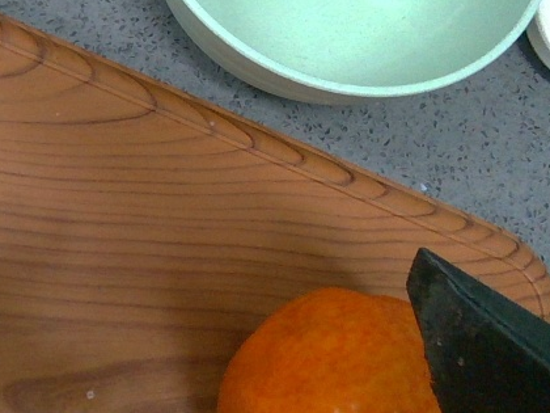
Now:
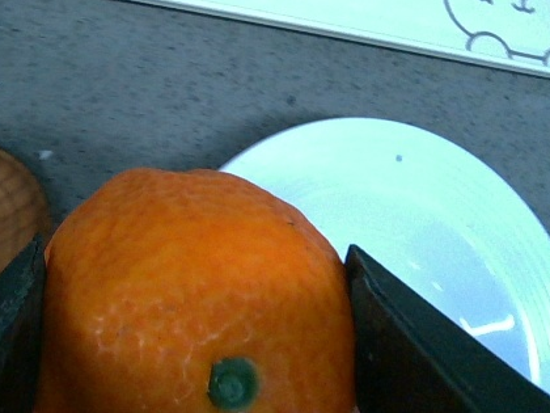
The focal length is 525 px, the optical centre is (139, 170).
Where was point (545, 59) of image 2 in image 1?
out of view
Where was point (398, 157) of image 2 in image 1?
out of view
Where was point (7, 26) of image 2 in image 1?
[541, 120]
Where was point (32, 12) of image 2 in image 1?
out of view
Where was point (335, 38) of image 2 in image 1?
out of view
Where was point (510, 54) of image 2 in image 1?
out of view
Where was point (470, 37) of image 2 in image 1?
out of view
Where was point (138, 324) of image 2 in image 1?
moved
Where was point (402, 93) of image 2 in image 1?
out of view
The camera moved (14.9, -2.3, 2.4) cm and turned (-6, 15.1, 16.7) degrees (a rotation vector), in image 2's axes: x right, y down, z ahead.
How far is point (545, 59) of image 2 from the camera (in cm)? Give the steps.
Same point in image 1: out of view, so can't triangulate
Estimated depth ≈ 30.7 cm
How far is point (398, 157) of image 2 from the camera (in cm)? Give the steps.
Same point in image 1: out of view, so can't triangulate
Estimated depth ≈ 23.0 cm
